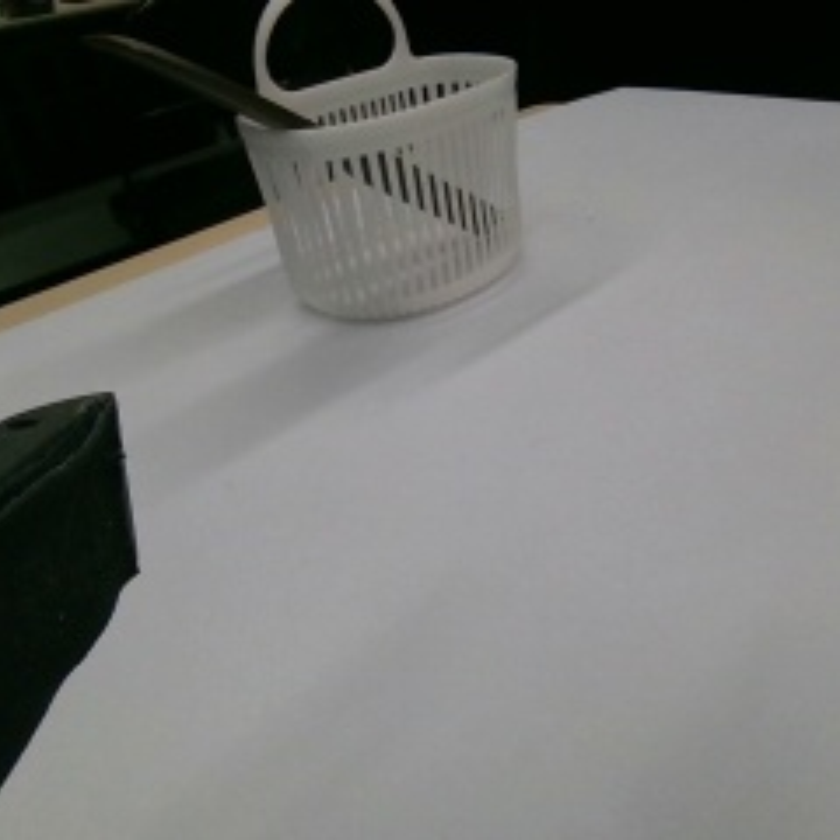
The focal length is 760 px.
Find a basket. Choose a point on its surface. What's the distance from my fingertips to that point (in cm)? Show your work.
Where the fingertips would meet: at (512, 470), depth ≈ 11.4 cm
Basket: at (390, 183), depth ≈ 32.6 cm
Ahead = object depth - fingertip depth = 32.6 - 11.4 = 21.2 cm
Right of the fingertips ≈ -3.4 cm
Down from the fingertips ≈ -10.9 cm
Straight-line distance = sqrt(ahead^2 + right^2 + down^2) = sqrt(21.2^2 + (-3.4)^2 + (-10.9)^2) = 24.1 cm
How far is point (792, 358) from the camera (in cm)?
30.4
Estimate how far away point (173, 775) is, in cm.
18.4
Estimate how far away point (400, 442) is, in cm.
28.7
